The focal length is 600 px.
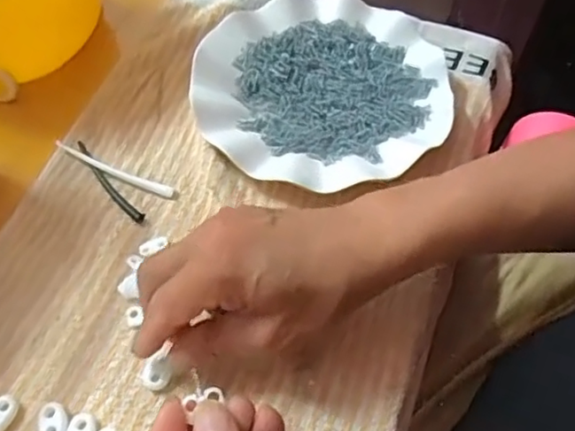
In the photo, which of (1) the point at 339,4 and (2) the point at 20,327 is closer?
(2) the point at 20,327

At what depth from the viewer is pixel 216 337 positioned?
31.6 cm

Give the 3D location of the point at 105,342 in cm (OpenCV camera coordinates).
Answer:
(-10.8, 7.6, 35.5)

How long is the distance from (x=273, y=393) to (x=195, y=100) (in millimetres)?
206

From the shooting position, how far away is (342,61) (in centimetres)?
45.9

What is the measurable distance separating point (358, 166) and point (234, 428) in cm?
20.6

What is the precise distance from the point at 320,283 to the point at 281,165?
136 millimetres

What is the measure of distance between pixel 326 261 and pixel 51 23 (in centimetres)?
26.7

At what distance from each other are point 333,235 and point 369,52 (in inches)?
8.29

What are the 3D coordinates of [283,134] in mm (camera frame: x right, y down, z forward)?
(-3, -57, 424)

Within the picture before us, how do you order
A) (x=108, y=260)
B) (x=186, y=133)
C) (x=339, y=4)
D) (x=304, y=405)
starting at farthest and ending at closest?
1. (x=339, y=4)
2. (x=186, y=133)
3. (x=108, y=260)
4. (x=304, y=405)

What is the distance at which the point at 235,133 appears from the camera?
0.420 metres

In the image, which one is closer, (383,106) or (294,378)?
(294,378)

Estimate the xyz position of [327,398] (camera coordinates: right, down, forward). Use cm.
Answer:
(2.2, 10.2, 33.7)

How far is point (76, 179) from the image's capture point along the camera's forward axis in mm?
412

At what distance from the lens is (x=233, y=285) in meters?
0.286

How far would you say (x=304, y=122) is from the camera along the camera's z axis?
428mm

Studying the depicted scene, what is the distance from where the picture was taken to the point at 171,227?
0.396m

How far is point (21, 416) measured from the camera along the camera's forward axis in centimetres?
33.2

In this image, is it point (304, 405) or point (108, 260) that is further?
point (108, 260)

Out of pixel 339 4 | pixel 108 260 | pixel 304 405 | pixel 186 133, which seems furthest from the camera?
pixel 339 4

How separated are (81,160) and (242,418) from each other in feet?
0.776

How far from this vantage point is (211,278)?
287mm
